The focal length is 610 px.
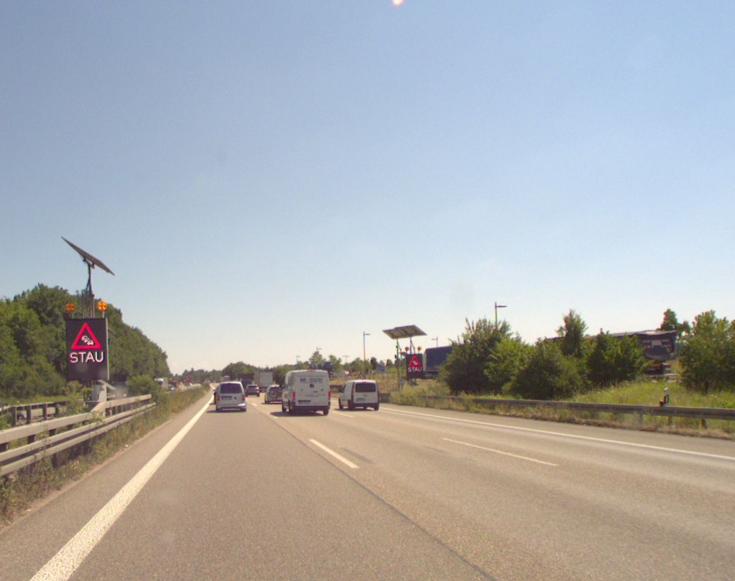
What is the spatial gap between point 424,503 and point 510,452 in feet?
22.2

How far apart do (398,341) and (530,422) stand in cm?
3242

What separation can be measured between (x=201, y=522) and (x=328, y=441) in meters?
10.5

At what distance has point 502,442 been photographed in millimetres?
17227

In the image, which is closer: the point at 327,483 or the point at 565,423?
the point at 327,483

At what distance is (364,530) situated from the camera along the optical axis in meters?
6.41

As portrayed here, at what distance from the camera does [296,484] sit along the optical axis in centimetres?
933

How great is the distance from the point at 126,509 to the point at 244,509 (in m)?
1.52

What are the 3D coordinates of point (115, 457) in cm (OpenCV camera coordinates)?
(-561, 364, 1247)

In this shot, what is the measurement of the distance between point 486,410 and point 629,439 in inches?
570

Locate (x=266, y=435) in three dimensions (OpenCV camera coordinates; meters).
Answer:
(-3.19, 4.47, 18.64)

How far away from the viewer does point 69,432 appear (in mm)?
10430

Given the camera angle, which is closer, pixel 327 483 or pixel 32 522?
pixel 32 522

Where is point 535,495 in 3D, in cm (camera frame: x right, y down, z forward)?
(222, 281, 885)

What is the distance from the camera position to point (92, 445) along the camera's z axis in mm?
12553

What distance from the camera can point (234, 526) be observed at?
250 inches

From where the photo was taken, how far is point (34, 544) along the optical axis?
17.0ft

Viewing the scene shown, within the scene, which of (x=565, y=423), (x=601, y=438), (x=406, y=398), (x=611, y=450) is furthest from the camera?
(x=406, y=398)

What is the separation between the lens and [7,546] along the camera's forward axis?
16.5 ft

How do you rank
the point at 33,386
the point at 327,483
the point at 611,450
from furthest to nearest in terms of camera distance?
the point at 33,386
the point at 611,450
the point at 327,483

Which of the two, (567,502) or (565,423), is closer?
(567,502)

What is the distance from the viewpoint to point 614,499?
28.6ft

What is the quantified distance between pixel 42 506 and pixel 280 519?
3.28 m
